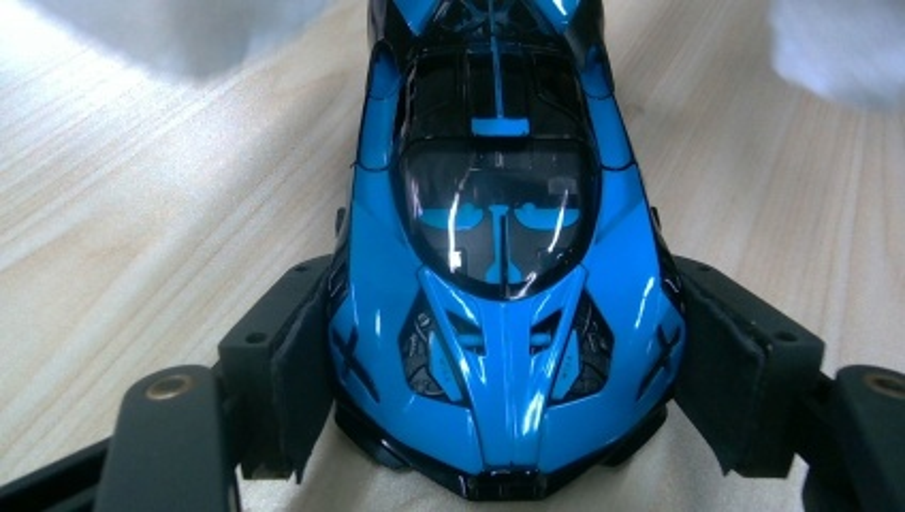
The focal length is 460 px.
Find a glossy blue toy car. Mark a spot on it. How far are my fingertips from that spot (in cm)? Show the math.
Where the fingertips would meet: pixel (492, 286), depth: about 11.4 cm
Glossy blue toy car: pixel (506, 325), depth: about 8.5 cm
Forward = object depth - fingertip depth = 8.5 - 11.4 = -2.9 cm
Right of the fingertips: about 0.0 cm
Down from the fingertips: about 0.5 cm
Total distance = sqrt(forward^2 + right^2 + down^2) = sqrt((-2.9)^2 + 0.0^2 + 0.5^2) = 2.9 cm
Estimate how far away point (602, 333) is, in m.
0.084
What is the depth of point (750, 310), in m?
0.067
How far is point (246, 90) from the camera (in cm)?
14.8
